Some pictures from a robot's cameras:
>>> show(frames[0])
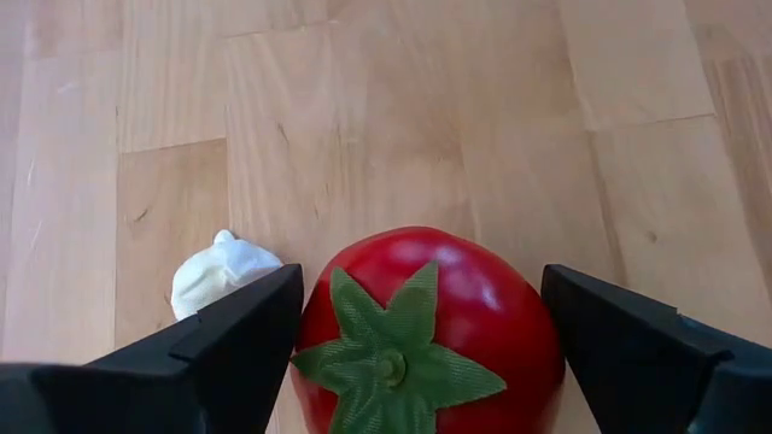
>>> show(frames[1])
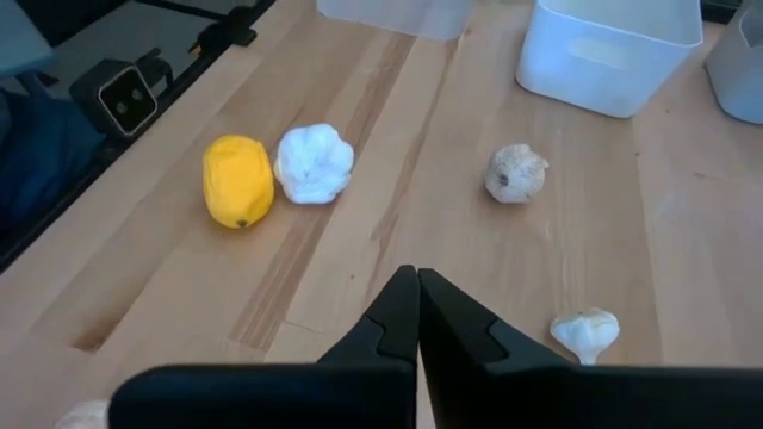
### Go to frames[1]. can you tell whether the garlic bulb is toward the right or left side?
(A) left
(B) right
B

